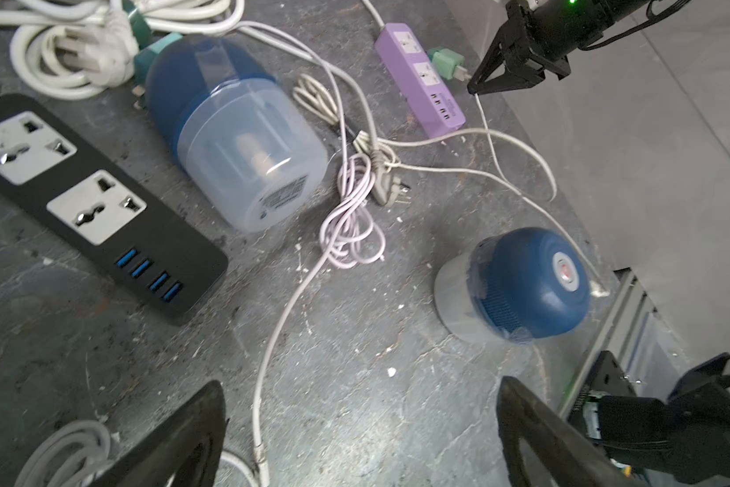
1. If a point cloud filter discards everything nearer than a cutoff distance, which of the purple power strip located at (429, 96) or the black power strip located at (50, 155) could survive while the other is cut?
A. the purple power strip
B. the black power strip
A
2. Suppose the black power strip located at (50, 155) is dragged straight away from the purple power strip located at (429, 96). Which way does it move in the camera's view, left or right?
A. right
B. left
B
